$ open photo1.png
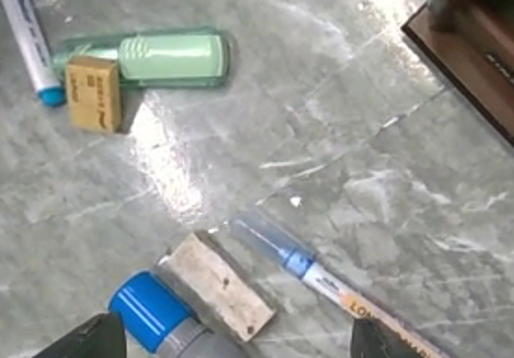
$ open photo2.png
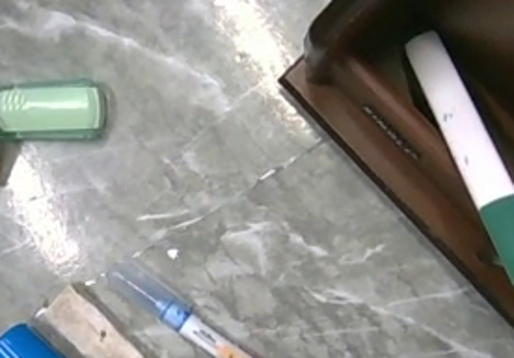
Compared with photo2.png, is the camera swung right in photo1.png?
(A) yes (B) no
B

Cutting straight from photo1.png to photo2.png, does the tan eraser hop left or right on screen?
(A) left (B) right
A

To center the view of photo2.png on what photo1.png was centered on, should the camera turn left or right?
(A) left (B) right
A

